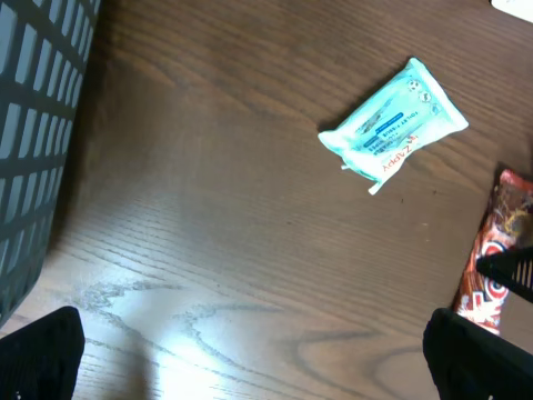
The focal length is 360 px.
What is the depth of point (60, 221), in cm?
32.7
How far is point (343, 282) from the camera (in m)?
0.39
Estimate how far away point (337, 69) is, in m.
0.36
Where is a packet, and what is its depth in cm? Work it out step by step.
Location: (408, 116)
Edges: (346, 168), (442, 89)
Size in pixels = √((442 − 346)² + (168 − 89)²) = 124 px
True size ≈ 12.0 cm
Depth = focal length × true size / size in pixels = 360 × 12.0 / 124 = 34.8 cm
